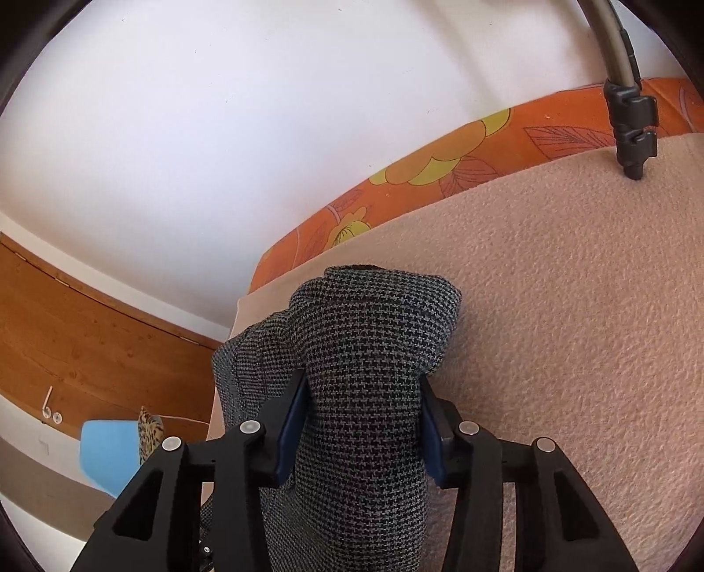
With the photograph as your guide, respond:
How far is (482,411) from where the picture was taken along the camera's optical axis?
104mm

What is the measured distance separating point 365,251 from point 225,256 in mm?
445

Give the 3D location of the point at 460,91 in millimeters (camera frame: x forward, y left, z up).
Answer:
(152, -83, 168)

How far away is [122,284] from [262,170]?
1486mm

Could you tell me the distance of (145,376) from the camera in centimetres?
107.0

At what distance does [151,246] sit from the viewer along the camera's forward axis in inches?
21.92

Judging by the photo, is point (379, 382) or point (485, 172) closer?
point (379, 382)

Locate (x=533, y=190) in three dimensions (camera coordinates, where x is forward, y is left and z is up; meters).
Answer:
(0.118, -0.101, 0.064)

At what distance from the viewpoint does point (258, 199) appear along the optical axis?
1.130 ft

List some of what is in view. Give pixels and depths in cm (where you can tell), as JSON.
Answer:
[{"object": "orange flowered sheet", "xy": [441, 176], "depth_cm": 18.7}, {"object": "pants", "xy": [370, 351], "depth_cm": 10.3}, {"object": "black clamp", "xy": [632, 123]}]

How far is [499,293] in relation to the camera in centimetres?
11.9

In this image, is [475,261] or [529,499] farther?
[475,261]

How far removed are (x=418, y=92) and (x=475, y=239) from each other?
136 mm

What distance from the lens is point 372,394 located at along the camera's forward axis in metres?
0.10

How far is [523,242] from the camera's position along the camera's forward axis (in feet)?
0.38

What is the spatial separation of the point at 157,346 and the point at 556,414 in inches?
64.18

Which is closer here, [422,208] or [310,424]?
[310,424]

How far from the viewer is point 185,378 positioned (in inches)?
49.24
